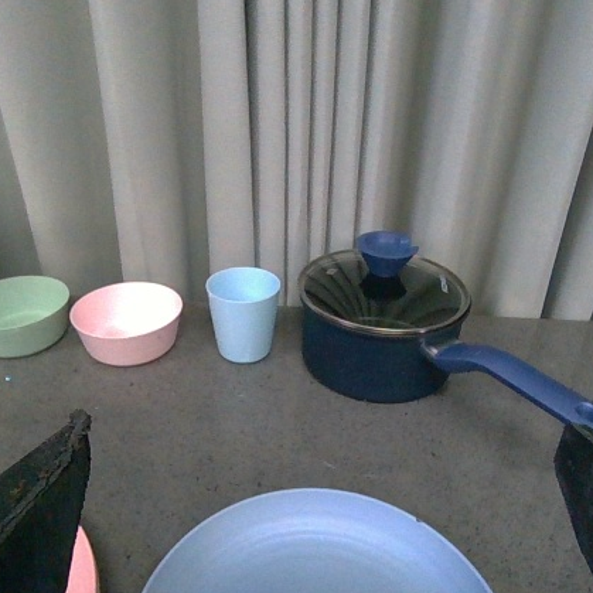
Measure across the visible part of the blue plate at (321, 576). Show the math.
True size: about 20.0 cm
Edges: (157, 566), (473, 566)
Size in pixels = 473 - 157 = 316 px
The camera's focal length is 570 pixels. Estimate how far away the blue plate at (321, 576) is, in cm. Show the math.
Depth = focal length * true size / size in pixels = 570 * 20.0 / 316 = 36.1 cm
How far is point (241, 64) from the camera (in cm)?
54.2
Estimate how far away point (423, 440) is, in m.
0.497
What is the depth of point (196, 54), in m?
0.564
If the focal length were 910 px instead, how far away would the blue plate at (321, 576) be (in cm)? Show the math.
Depth = focal length * true size / size in pixels = 910 * 20.0 / 316 = 57.6 cm
